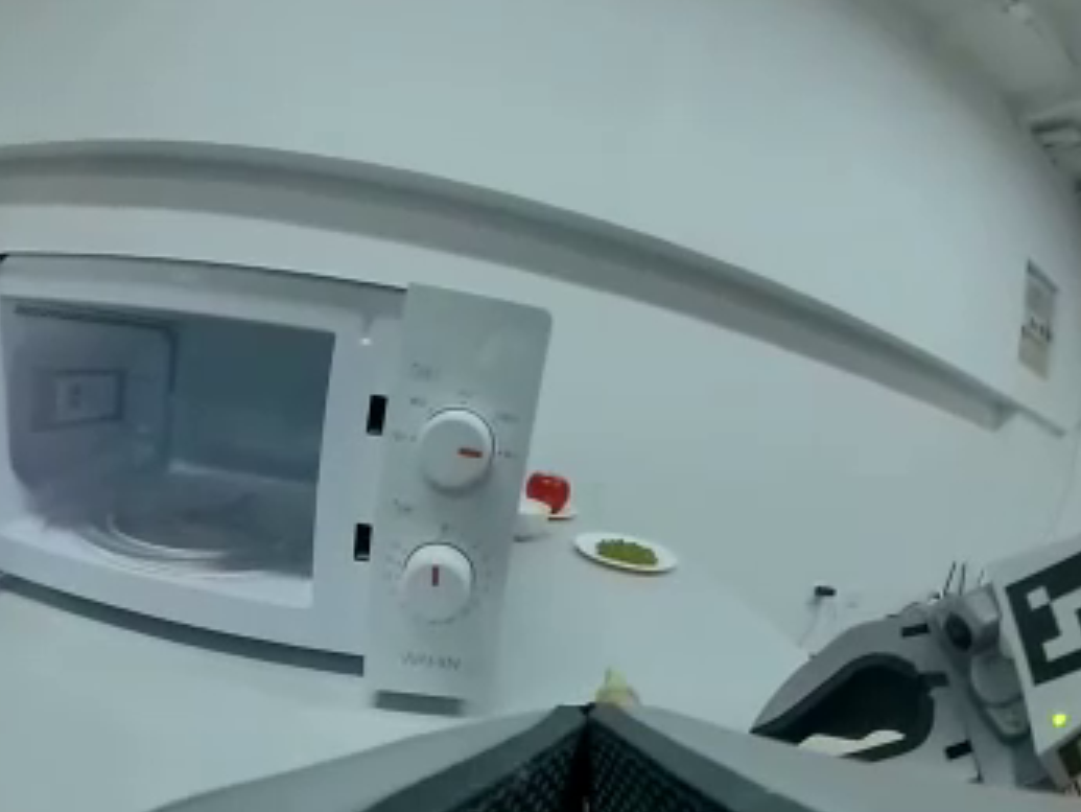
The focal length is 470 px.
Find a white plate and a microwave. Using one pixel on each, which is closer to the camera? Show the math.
White plate: at (584, 540), depth ~ 71.8 cm
Microwave: at (167, 459), depth ~ 45.1 cm
Depths: 45.1 < 71.8
Closer: microwave
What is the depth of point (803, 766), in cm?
7.0
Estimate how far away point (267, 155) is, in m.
0.96
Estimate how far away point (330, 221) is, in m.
1.13
